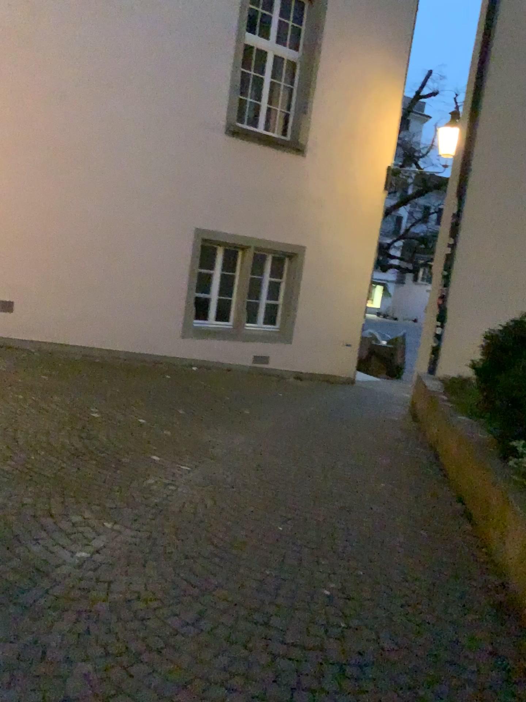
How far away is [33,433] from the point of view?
4.42 meters

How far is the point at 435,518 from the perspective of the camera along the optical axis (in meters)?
3.99

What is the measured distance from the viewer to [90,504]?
11.5ft

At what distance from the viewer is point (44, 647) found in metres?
2.18

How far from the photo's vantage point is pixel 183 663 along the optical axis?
2.18 meters

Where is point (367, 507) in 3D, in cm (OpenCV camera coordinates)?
(73, 113, 403)

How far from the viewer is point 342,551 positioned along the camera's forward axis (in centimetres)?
327

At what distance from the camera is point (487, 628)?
8.68 feet

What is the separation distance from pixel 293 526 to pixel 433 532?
932mm

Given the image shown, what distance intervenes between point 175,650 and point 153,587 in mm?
465

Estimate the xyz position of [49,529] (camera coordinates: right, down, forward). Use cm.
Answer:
(-113, 99, 309)

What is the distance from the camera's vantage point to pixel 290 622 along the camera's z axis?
2512mm

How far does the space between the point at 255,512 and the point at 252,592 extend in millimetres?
997

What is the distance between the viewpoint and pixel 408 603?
110 inches

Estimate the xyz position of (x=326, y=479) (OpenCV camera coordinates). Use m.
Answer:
(0.50, 1.07, 4.55)
